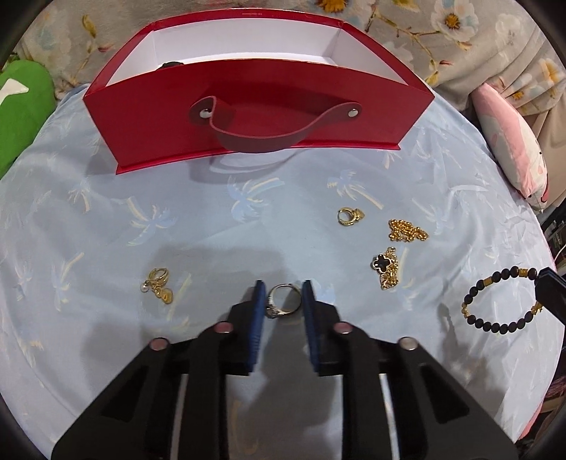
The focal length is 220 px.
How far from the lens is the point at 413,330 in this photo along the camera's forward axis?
4.87 inches

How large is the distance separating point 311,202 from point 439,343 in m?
0.156

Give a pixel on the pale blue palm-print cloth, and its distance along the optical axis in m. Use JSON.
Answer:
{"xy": [106, 219], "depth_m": 0.135}

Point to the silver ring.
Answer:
(283, 300)

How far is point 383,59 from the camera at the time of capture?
0.206 metres

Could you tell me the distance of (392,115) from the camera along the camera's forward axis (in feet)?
0.602

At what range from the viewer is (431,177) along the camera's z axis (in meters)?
0.225

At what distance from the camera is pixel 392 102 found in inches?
6.50

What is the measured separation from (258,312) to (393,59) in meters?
0.318

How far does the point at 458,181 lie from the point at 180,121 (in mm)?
355

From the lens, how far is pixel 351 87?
0.146 meters

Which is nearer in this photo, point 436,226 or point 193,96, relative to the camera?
point 193,96

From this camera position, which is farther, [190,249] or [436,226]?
[436,226]

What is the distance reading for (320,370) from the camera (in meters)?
0.066

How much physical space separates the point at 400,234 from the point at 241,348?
15.5 cm

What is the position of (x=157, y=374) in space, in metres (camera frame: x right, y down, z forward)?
(-0.040, 0.046, 0.049)

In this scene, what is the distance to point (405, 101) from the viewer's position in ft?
0.538

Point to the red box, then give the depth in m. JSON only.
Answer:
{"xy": [255, 116], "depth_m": 0.160}

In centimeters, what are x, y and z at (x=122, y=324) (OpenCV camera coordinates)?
(-10.1, 6.0, 10.0)
